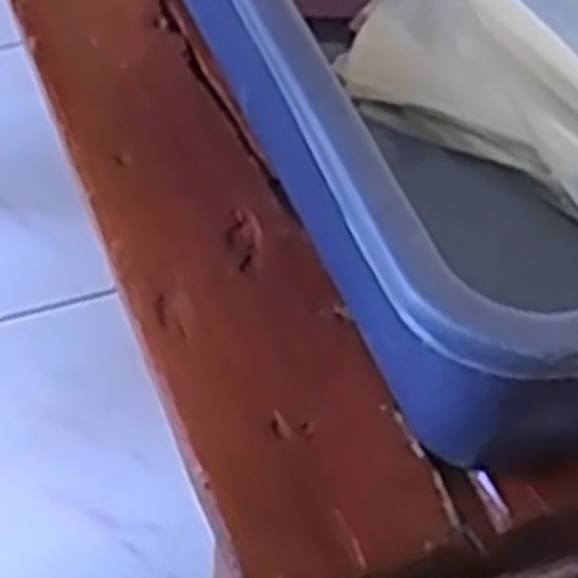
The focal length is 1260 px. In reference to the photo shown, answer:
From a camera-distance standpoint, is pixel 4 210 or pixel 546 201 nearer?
pixel 546 201

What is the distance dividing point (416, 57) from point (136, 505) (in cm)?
35.1

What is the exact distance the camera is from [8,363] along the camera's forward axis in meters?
0.897

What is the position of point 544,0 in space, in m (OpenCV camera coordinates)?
(0.143, -0.161, 0.703)

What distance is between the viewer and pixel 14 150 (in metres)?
1.021

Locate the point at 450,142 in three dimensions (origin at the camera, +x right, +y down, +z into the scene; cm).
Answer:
(8.4, -7.7, 66.0)

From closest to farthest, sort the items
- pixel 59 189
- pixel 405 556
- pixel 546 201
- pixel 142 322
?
pixel 405 556, pixel 142 322, pixel 546 201, pixel 59 189

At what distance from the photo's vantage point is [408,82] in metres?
0.679

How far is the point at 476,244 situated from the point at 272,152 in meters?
0.118

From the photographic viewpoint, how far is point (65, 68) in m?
0.703

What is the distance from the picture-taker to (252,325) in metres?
0.581

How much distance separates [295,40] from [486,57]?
210 millimetres

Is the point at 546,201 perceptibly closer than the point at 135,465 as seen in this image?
Yes

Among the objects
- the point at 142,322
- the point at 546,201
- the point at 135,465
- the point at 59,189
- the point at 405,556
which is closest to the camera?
the point at 405,556

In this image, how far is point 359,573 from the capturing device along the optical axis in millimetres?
506

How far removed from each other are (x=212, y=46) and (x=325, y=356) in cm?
20.0

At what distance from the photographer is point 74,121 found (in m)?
0.674

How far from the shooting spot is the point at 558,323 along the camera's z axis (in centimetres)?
40.5

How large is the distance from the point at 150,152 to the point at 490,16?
191 mm

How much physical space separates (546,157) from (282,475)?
230 millimetres

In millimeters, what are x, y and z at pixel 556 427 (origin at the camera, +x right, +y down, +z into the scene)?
(110, 57, 524)

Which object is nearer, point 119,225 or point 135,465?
point 119,225

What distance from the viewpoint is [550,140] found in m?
0.661
